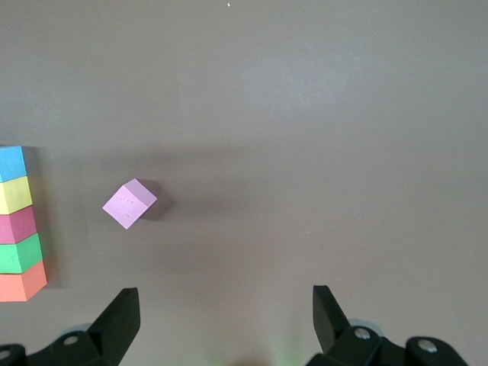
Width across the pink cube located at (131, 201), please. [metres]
0.080 metres
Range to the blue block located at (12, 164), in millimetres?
553 millimetres
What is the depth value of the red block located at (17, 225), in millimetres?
566 millimetres
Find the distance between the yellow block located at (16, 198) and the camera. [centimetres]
56.3 centimetres
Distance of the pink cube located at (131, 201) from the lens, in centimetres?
53.5 centimetres
